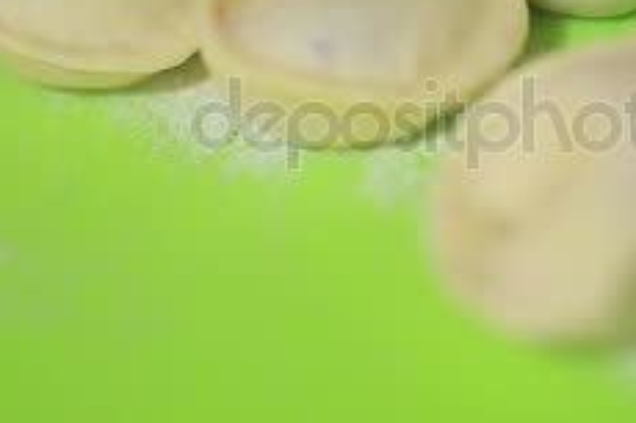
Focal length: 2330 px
Give me the depth of the dumpling dough seen at (355, 29). Report lengths in m.
=> Approximately 0.284 m.
